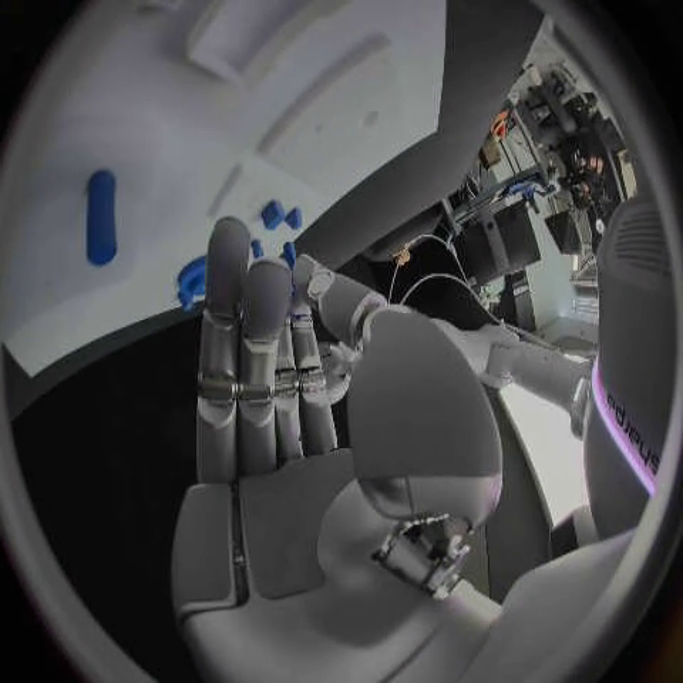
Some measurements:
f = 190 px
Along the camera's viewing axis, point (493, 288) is 151.7 cm out.
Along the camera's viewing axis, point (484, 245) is 85.8 cm out.
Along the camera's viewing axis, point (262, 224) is 19.8 cm out.
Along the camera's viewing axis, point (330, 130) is 12.0 cm out.
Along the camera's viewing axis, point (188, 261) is 16.7 cm out.
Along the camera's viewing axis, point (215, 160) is 9.4 cm out.
